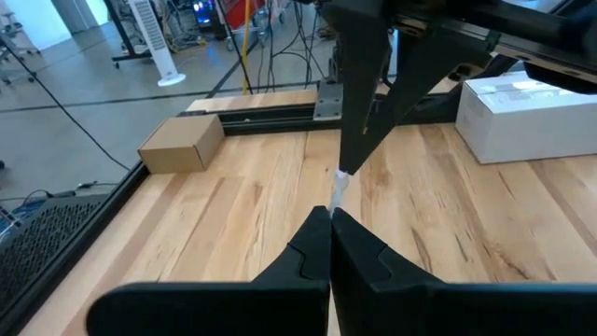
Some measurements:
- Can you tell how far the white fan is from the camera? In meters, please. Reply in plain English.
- The white fan has a depth from the camera of 2.83 metres.
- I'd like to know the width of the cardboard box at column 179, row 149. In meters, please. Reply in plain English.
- The width across the cardboard box at column 179, row 149 works out to 0.13 metres.
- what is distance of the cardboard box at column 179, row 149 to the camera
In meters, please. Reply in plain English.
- From the viewpoint of this photo, the cardboard box at column 179, row 149 is 0.48 metres away.
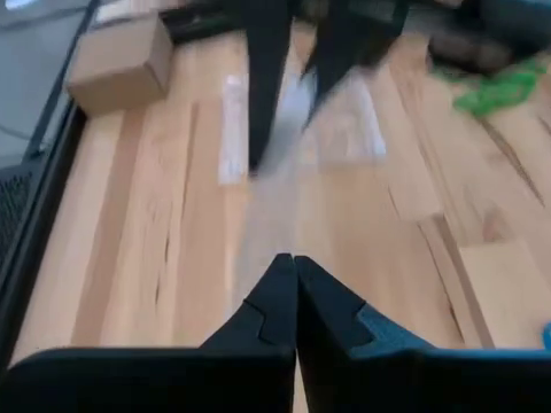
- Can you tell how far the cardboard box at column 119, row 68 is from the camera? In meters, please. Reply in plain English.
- The cardboard box at column 119, row 68 has a depth from the camera of 0.41 metres.
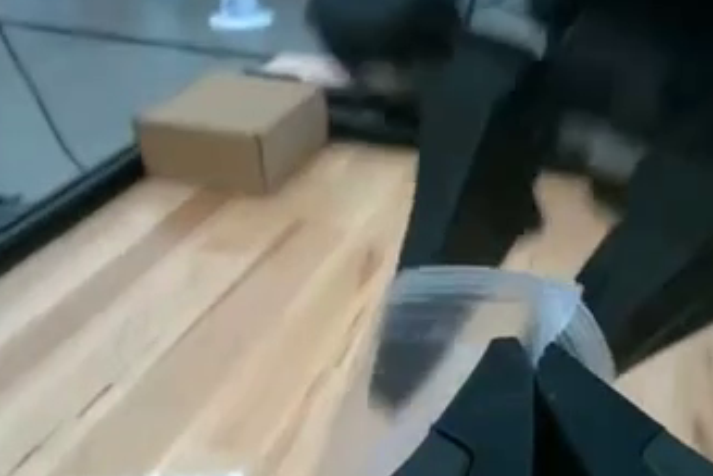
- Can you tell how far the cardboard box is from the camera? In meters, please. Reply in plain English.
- The cardboard box has a depth from the camera of 0.50 metres.
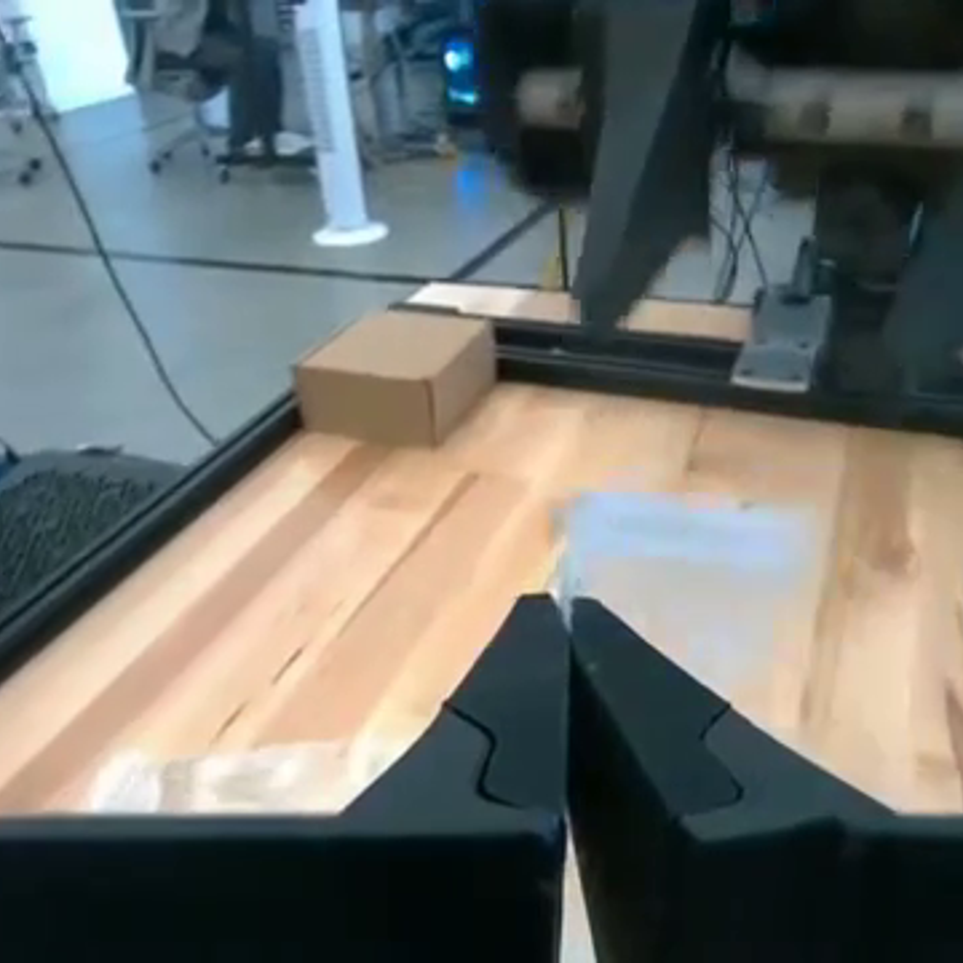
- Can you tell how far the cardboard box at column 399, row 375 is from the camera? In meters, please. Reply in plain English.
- The cardboard box at column 399, row 375 has a depth from the camera of 0.57 metres.
